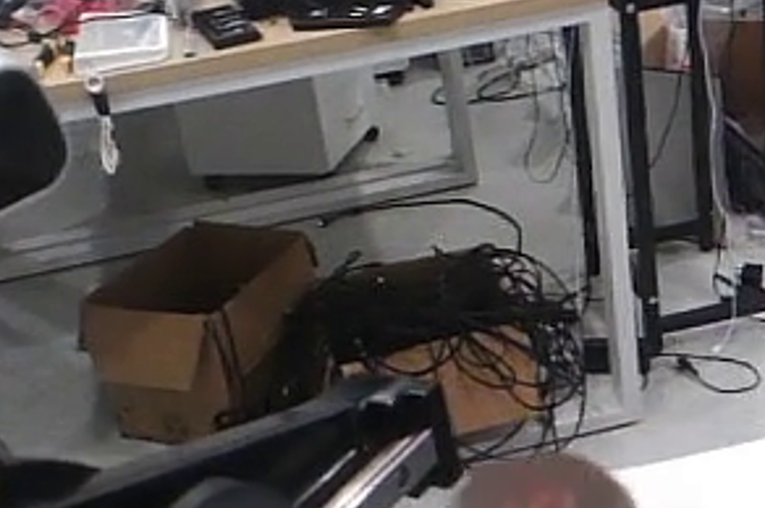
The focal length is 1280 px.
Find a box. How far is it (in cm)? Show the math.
Position in the image: (184, 328)
Edge pixels: (97, 373), (312, 283)
Size in the image = √((312 − 97)² + (373 − 283)²) = 233 px
True size ≈ 39.3 cm
Distance from the camera = focal length × true size / size in the image = 1280 × 39.3 / 233 = 215.9 cm
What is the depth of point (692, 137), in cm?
245.8
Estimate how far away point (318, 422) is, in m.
0.221
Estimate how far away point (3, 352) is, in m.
2.601
